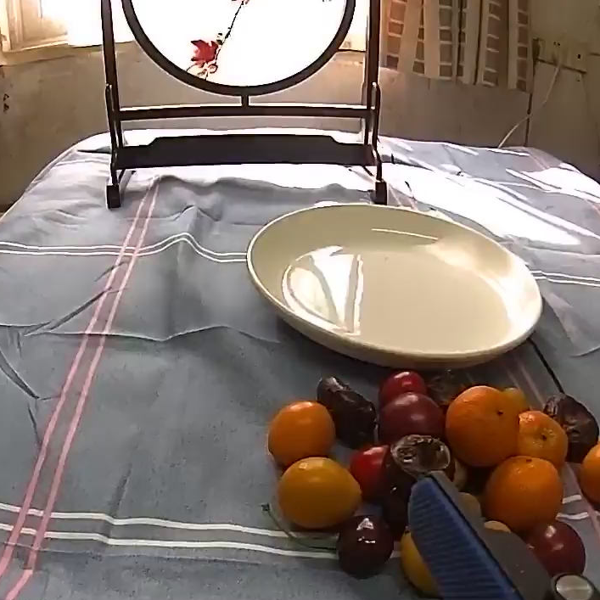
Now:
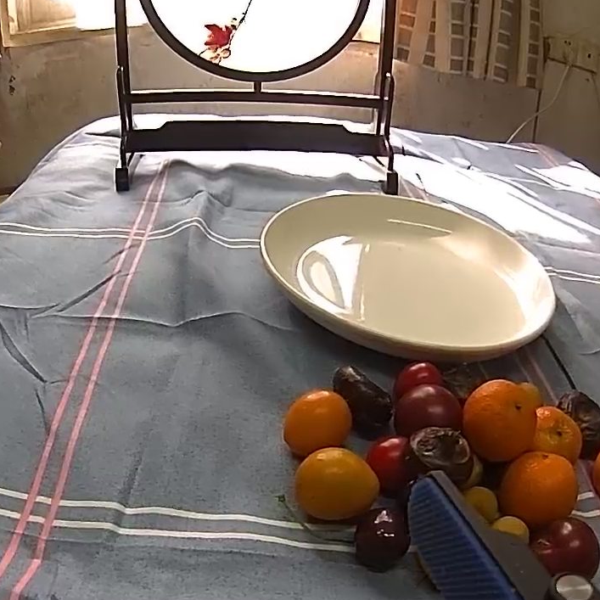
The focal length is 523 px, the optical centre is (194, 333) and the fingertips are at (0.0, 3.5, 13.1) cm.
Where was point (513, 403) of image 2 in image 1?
[495, 409]
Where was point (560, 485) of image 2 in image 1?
[545, 488]
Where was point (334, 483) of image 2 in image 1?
[316, 492]
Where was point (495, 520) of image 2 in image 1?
[483, 524]
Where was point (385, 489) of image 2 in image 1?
[368, 496]
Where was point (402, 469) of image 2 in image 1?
[383, 477]
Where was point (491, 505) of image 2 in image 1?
[476, 510]
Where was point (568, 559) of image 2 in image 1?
[551, 562]
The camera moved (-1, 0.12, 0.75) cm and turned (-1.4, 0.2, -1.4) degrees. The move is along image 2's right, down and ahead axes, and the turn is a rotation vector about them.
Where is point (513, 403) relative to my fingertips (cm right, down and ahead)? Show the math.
In image 1: (495, 409)
Lens distortion: too large to triangulate
Depth ≈ 23.2 cm
Right of the camera ≈ 16.5 cm
Down from the camera ≈ 3.6 cm
From the fingertips = (right, down, depth) − fingertips = (16.5, 3.6, 23.2) − (0.0, 3.5, 13.1) = (16.5, 0.1, 10.1) cm
If I closed now, would that point be between the fingertips? no
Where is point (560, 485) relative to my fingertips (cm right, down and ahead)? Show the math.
In image 1: (545, 488)
Lens distortion: too large to triangulate
Depth ≈ 20.6 cm
Right of the camera ≈ 18.3 cm
Down from the camera ≈ 7.6 cm
From the fingertips = (right, down, depth) − fingertips = (18.3, 7.6, 20.6) − (0.0, 3.5, 13.1) = (18.3, 4.1, 7.5) cm
If I closed now, would that point be between the fingertips? no
